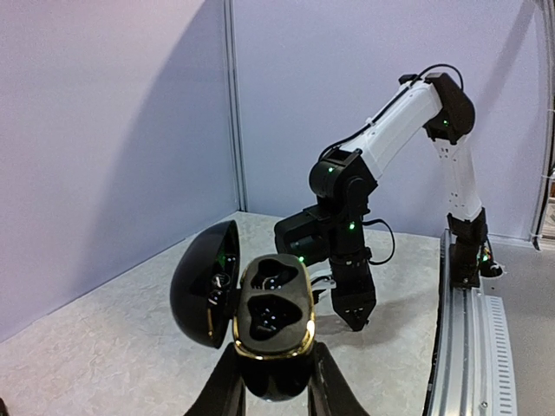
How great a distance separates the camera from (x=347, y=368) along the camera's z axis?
1.245 feet

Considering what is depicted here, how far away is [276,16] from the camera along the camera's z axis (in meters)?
0.850

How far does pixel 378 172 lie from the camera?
0.378 meters

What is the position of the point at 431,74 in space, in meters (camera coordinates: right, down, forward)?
(0.241, -0.201, 0.382)

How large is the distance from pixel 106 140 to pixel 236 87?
0.541 m

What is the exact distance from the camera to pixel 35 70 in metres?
0.434

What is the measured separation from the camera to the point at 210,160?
3.182 feet

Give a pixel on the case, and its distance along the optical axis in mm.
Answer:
[273,316], 82 mm

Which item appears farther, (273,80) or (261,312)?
(273,80)

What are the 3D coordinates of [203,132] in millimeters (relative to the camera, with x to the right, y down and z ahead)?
(-233, -234, 923)

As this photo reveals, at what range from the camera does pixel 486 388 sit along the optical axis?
0.284m

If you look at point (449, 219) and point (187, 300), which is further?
point (449, 219)

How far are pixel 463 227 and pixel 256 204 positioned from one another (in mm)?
758

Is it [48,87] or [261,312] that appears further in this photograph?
[48,87]

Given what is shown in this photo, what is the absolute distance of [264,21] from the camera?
87.5 centimetres

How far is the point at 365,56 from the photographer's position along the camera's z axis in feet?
2.497

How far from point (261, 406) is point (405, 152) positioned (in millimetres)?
734

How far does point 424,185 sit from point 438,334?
0.486 meters
